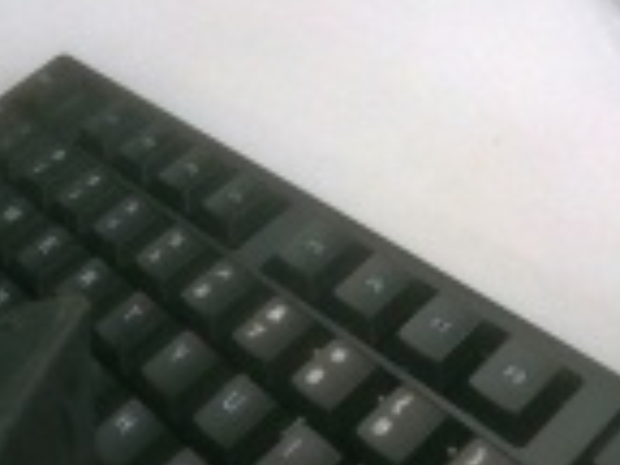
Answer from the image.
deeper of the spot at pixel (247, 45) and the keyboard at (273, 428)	the spot at pixel (247, 45)
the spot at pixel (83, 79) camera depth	29.0 cm
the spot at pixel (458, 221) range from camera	24.4 cm
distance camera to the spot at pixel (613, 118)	26.0 cm
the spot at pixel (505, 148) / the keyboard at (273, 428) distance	11.4 cm
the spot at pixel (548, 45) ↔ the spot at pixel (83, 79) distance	14.2 cm
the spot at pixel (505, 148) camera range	26.0 cm
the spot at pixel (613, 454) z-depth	16.3 cm
